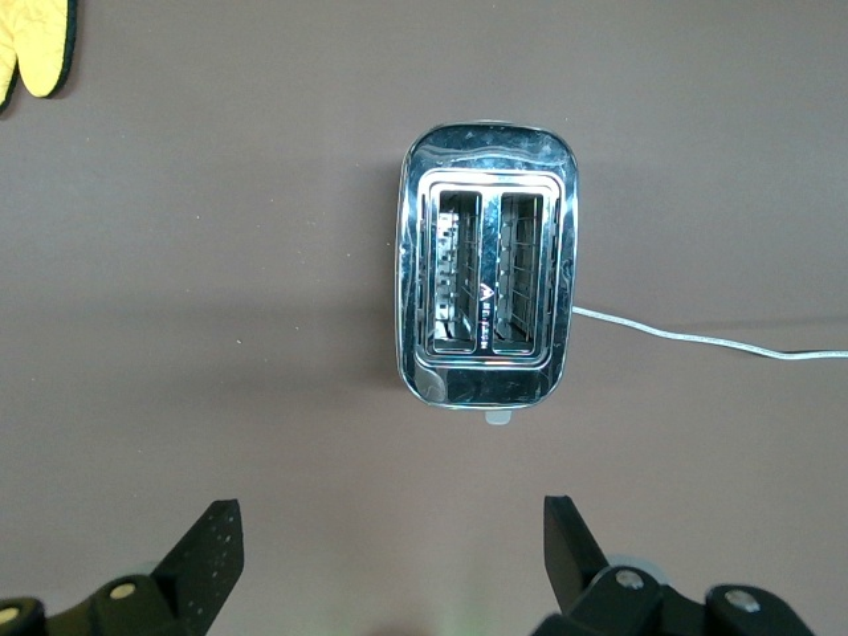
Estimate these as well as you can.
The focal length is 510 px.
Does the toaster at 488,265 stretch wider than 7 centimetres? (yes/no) Yes.
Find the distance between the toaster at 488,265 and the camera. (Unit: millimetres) About 441 millimetres.
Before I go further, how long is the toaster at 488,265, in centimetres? Probably 24.7 centimetres.
